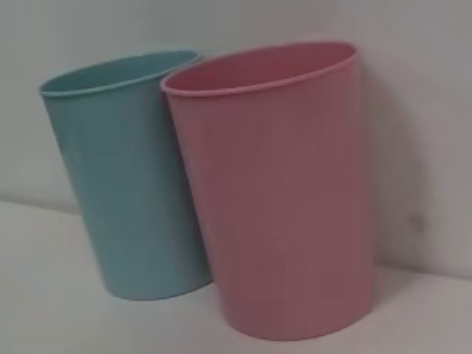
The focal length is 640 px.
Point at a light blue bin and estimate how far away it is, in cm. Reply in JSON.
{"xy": [129, 172], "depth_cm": 58.5}
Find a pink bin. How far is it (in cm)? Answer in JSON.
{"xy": [279, 189], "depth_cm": 47.9}
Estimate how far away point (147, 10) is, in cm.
67.3
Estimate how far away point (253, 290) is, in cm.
53.3
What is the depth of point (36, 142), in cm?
90.1
